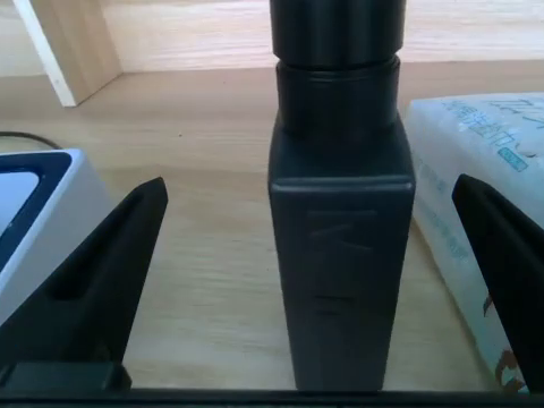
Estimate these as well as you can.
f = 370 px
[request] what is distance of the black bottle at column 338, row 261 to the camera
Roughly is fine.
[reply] Around 9 centimeters
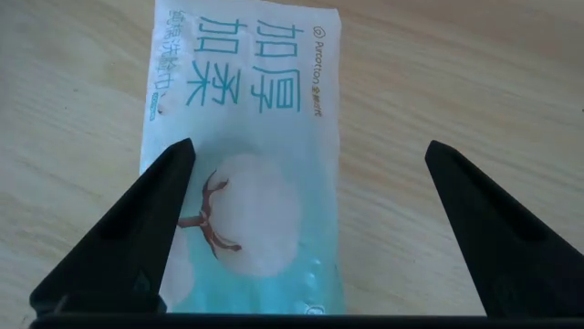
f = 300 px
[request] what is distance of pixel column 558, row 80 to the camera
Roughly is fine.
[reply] Around 21 centimeters
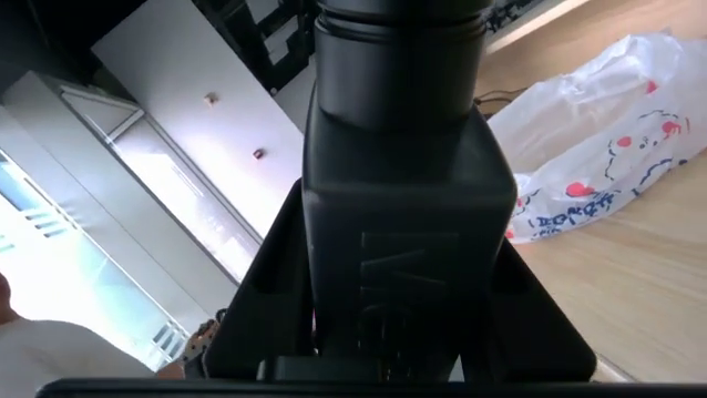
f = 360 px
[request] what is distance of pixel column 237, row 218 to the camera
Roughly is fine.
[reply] Around 343 centimeters
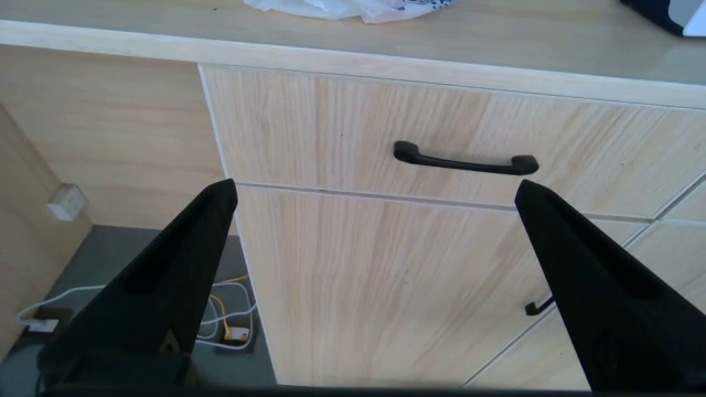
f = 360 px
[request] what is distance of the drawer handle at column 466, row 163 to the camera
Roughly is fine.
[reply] Around 30 centimeters
